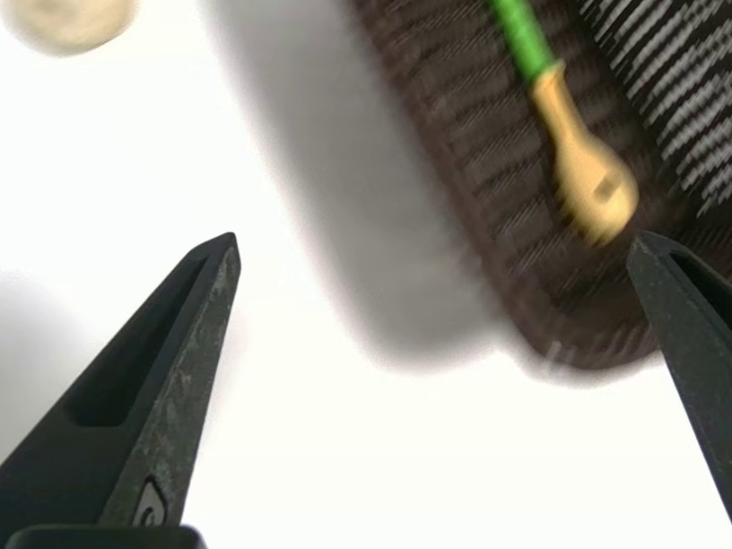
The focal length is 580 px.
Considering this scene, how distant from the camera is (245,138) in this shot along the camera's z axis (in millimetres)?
347

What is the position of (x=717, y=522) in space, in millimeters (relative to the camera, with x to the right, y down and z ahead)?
(202, 143, 327)

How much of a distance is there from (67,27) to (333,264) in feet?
0.671

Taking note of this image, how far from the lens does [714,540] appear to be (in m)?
0.326

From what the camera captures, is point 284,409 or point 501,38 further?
point 501,38

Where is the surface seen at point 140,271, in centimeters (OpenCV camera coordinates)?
(-12.6, -0.2, 32.9)

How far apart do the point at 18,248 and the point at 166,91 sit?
12.3 centimetres

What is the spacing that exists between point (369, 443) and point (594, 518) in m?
0.133

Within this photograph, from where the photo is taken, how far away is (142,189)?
13.30 inches

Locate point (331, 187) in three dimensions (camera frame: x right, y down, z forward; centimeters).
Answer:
(-2.0, -5.2, 34.3)

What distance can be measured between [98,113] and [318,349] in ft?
0.632

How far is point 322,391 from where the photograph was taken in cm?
32.1

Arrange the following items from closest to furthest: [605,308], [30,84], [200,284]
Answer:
[200,284] → [605,308] → [30,84]

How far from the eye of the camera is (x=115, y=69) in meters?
0.351

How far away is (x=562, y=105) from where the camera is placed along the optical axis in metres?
0.356

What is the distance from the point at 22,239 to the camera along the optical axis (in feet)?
1.079

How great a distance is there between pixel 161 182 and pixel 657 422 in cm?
32.1

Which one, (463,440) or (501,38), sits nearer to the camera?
(463,440)

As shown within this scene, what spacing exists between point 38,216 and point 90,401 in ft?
0.975

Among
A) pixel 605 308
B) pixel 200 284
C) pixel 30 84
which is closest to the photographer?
pixel 200 284

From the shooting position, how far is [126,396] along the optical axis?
0.267 feet

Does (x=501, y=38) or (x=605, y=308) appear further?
(x=501, y=38)

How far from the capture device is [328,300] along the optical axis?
0.330m
